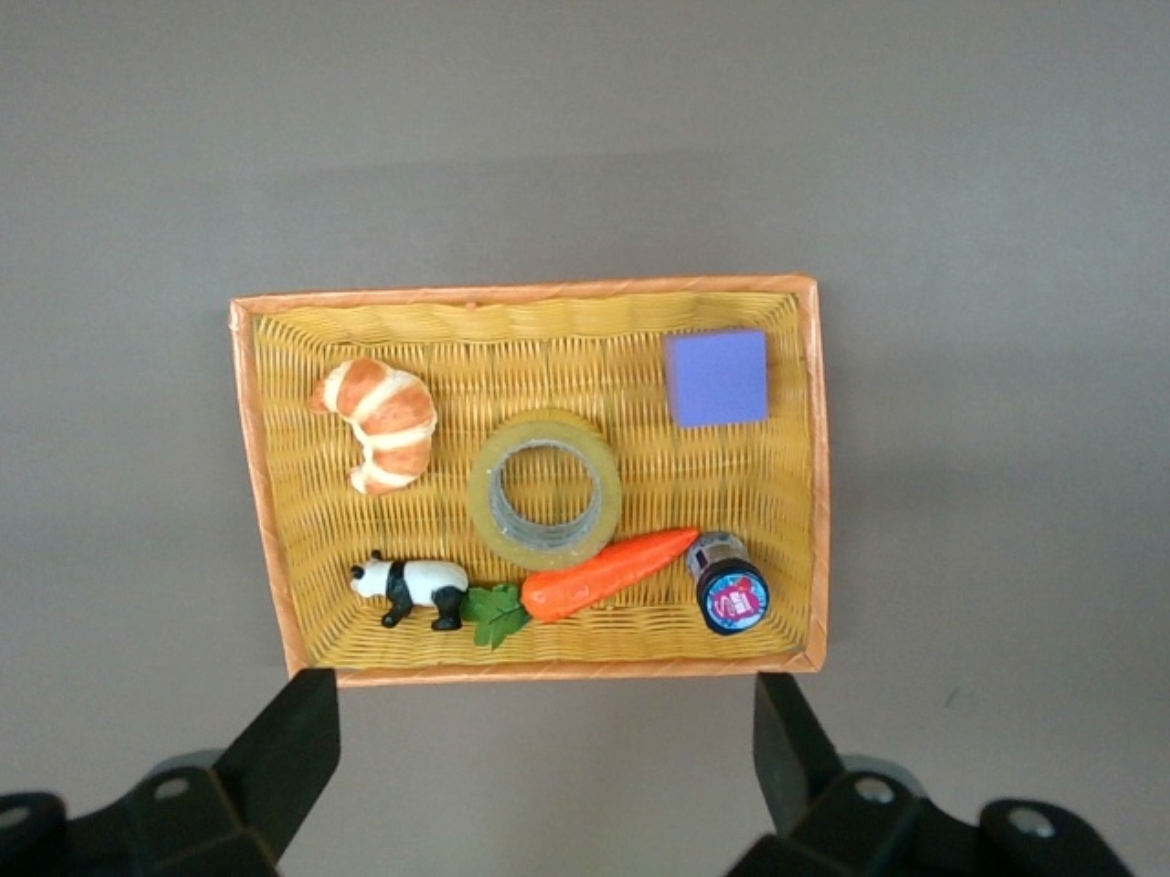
<question>If this photo were rotated 180 degrees, would the croissant end up right of centre?</question>
<answer>yes</answer>
<question>Turn this picture through a full turn: is the croissant then on the right or left of it?</question>
<answer>left</answer>
<question>If a horizontal line sweeps down the photo from its top edge, which would it touch first, the tape or the croissant?</question>
<answer>the croissant</answer>
<question>If a printer prints this photo starting from its bottom edge, which of the croissant or the tape gets printed first?</question>
<answer>the tape</answer>
